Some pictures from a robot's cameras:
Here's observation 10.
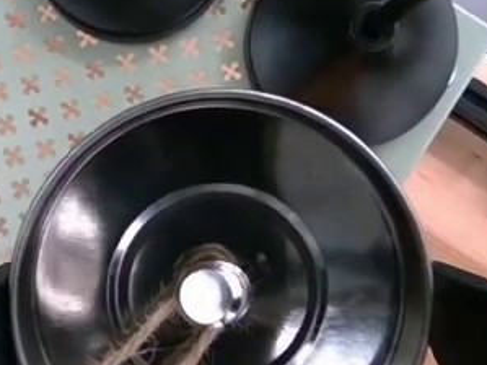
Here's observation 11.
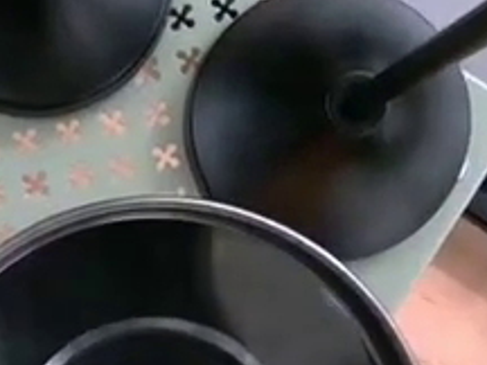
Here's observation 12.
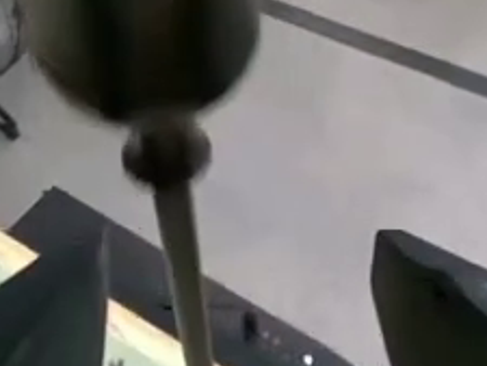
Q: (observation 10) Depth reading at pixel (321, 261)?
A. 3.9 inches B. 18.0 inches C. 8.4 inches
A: A.
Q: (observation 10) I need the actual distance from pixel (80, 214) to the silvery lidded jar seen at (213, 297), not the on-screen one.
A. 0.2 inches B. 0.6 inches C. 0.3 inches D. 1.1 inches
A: D.
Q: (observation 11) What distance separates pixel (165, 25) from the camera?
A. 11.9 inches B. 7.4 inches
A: B.
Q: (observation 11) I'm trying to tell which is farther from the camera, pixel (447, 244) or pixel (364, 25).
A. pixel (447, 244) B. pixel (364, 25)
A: A.
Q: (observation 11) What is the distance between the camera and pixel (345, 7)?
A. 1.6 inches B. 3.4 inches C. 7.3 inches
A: C.
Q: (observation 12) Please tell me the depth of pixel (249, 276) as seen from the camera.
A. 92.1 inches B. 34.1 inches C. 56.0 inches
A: C.
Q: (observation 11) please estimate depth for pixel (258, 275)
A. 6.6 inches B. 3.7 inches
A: B.
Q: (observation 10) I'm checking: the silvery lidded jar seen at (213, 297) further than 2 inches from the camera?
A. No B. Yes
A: B.
